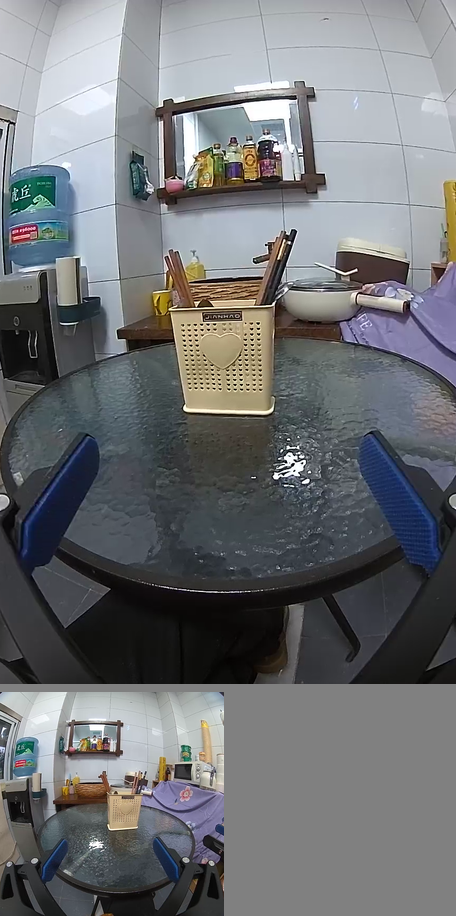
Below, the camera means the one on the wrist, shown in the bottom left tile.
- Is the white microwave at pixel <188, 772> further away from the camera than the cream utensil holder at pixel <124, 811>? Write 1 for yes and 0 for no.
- 1
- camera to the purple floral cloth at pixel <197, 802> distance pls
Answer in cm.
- 67.2 cm
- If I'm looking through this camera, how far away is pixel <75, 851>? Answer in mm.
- 297 mm
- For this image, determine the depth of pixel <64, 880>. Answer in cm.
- 19.1 cm
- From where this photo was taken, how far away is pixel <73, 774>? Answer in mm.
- 1354 mm
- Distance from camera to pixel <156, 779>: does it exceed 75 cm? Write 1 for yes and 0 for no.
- 1
